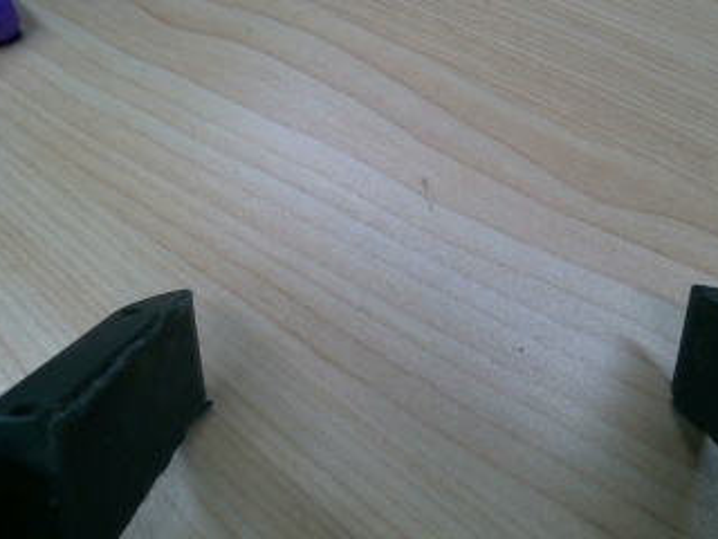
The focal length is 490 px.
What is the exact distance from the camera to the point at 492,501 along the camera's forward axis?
0.09 metres

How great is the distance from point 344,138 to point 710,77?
0.10 meters

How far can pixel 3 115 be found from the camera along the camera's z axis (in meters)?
0.14

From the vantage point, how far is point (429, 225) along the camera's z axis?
0.367ft

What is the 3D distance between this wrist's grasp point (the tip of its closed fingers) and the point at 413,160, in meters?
0.04

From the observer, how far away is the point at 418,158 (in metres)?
0.12

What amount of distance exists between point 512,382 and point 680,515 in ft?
0.12

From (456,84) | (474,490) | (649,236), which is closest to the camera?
(474,490)

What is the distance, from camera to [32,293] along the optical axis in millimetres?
111

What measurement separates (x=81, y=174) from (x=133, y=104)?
24 mm

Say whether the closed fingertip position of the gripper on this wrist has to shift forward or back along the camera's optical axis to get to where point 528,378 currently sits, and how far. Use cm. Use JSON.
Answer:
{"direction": "back", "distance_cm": 1.7}

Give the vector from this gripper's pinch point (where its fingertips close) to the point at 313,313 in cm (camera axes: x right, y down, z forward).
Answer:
(-2.7, 0.3, -0.7)

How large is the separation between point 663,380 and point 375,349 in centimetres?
5.7

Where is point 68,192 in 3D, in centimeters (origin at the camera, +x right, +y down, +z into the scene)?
(-7.0, -1.9, 12.3)

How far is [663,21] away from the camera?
13.9cm

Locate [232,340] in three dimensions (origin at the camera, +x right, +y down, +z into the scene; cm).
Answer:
(-2.6, 1.5, 10.3)

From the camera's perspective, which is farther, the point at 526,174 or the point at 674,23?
the point at 674,23

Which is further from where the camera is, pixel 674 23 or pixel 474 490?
pixel 674 23

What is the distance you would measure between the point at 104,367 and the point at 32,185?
0.284ft

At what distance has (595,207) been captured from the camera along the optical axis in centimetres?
11.1

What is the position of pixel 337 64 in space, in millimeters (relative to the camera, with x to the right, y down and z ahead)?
(-6, -58, 138)

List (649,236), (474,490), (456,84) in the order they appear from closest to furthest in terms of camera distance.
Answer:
(474,490)
(649,236)
(456,84)

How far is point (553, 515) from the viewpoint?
0.08m

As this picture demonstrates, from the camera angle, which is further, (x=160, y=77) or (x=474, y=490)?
(x=160, y=77)

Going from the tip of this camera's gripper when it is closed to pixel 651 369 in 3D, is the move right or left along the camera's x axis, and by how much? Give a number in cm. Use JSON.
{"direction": "right", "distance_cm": 4.2}

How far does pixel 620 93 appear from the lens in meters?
0.13

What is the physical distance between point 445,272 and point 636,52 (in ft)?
0.30
